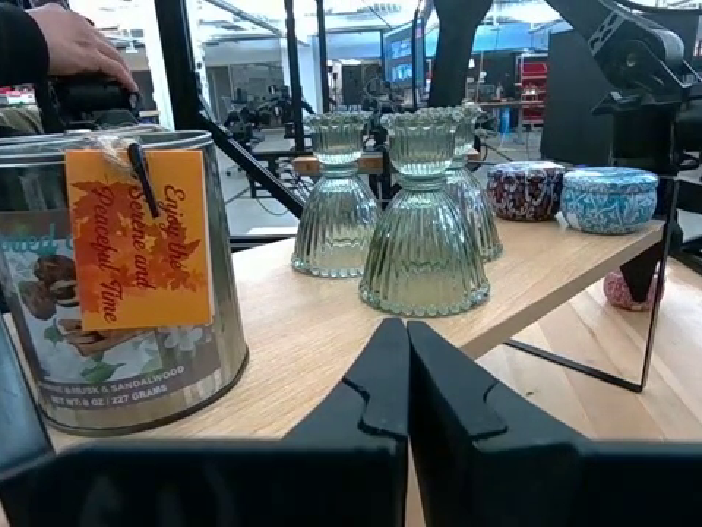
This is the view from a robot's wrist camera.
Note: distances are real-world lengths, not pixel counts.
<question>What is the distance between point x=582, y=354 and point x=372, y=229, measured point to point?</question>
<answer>287mm</answer>
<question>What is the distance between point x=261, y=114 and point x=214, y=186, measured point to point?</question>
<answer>2296mm</answer>
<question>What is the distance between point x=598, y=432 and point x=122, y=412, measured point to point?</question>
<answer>339mm</answer>
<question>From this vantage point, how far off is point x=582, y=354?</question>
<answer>459mm</answer>
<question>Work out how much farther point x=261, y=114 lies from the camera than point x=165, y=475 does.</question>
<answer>2269mm</answer>
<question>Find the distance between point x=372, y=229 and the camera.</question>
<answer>304mm</answer>
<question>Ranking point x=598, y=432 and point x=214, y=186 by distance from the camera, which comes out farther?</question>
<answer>Point x=598, y=432</answer>
